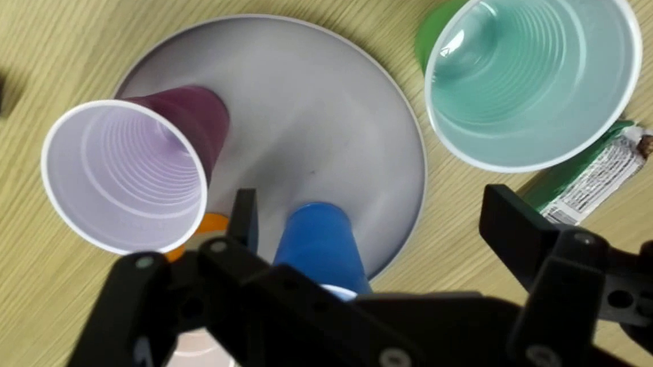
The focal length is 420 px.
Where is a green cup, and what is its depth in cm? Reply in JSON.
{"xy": [529, 47], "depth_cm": 25.4}
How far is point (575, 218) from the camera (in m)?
0.323
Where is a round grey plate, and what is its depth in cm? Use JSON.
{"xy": [324, 144], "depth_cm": 33.8}
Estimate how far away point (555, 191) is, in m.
0.321
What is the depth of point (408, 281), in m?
0.387
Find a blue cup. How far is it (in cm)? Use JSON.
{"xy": [316, 247], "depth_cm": 27.8}
